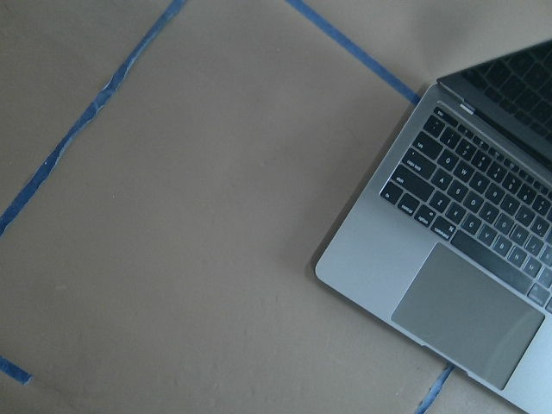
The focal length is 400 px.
Q1. How much distance lies between point (265,90) and point (398,189), point to point? Measure in cm. Roughly is fine.
A1. 15 centimetres

Q2. How much distance lies between point (264,60) and point (254,175), point to point? Measure in cm. Roughly is fine.
A2. 10 centimetres

Q3. How much distance lies between point (292,22) and point (433,127), point to point? Measure in cm. Roughly is fine.
A3. 16 centimetres

